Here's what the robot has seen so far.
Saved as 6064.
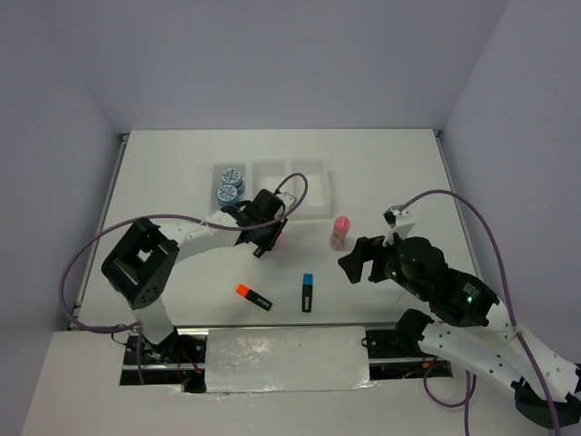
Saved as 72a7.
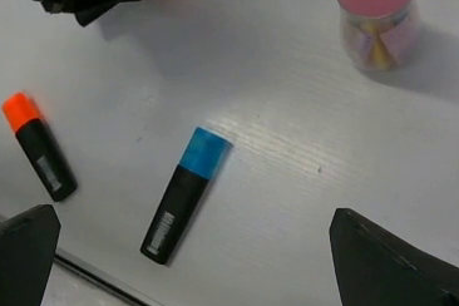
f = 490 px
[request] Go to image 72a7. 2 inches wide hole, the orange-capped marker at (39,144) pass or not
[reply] Yep.
